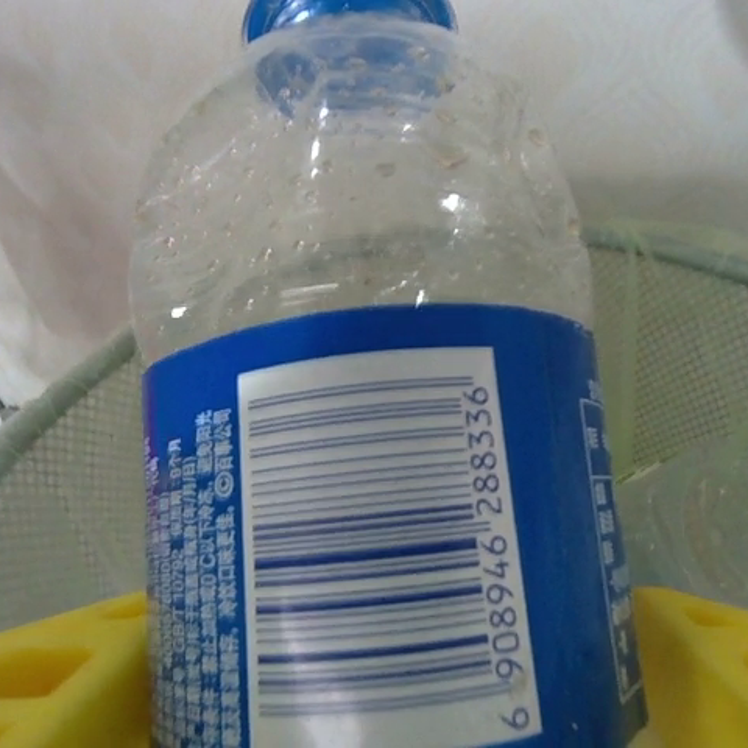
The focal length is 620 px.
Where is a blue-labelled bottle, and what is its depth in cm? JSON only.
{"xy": [390, 569], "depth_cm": 6.0}
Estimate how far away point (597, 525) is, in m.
0.070
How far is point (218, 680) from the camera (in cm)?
6.1
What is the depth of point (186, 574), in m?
0.065
